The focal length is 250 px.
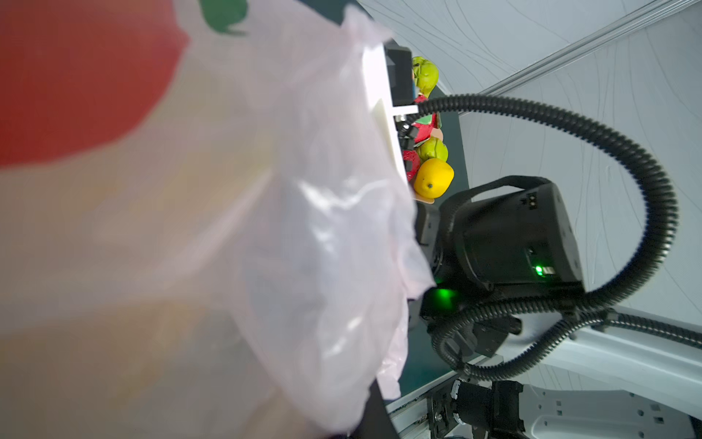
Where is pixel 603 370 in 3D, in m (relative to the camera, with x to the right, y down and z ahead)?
(0.200, 0.114, 0.191)

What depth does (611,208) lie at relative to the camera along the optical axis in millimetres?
570

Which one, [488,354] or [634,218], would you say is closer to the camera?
[488,354]

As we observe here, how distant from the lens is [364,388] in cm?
7.1

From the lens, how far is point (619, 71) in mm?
590

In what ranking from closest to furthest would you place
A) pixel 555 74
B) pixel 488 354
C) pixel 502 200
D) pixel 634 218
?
pixel 502 200 → pixel 488 354 → pixel 634 218 → pixel 555 74

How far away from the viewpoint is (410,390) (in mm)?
398

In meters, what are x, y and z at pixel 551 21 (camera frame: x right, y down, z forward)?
(0.489, -0.427, 0.583)

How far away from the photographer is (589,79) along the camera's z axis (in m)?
0.630

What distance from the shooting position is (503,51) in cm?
65.9

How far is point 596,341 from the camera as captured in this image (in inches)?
7.32

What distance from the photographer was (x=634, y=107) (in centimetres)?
56.5

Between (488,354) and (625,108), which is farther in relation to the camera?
(625,108)

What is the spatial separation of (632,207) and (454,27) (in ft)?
1.838

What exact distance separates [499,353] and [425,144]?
0.350 meters

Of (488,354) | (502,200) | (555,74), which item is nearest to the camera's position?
(502,200)

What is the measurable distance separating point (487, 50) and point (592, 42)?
0.242 m

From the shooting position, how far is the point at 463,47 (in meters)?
0.650

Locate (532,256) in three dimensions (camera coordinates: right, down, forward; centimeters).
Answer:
(10.5, 2.3, 13.8)

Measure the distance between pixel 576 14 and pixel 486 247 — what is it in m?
0.758

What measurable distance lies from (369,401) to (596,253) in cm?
78.0

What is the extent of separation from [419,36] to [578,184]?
0.532 metres

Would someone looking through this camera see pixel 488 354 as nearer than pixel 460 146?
Yes
